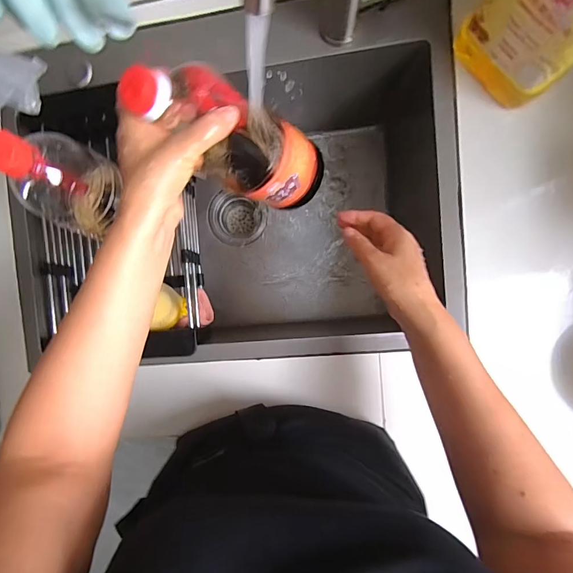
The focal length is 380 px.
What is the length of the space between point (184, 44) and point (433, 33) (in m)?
0.302

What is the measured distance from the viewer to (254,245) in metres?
0.696

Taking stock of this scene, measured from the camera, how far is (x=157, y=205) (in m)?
0.300

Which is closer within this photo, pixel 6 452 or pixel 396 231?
pixel 6 452

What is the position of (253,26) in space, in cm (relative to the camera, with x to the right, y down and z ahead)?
(-2.5, -17.6, 27.6)

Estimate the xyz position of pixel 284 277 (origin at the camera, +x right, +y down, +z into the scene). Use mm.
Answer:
(-7, -13, 696)

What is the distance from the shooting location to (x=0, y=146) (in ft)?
1.006

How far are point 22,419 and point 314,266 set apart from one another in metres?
0.526

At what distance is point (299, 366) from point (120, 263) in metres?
0.275

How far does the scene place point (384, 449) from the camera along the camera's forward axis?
0.420 m

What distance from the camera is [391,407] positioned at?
0.483 metres

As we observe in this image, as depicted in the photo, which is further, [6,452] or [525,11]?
[525,11]

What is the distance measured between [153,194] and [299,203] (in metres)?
0.210

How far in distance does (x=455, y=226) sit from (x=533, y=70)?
161mm

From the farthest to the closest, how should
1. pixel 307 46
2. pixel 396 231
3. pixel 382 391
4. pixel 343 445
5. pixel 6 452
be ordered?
pixel 307 46 → pixel 382 391 → pixel 396 231 → pixel 343 445 → pixel 6 452

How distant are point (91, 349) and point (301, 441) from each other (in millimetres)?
213

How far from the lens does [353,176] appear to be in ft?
2.307

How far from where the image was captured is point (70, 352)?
0.878ft

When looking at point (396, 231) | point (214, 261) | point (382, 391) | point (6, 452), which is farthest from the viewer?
point (214, 261)

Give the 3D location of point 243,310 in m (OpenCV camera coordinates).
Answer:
(-0.082, 0.047, 0.694)

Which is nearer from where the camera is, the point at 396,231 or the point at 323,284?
the point at 396,231

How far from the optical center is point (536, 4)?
1.259ft

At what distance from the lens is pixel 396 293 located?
1.213ft
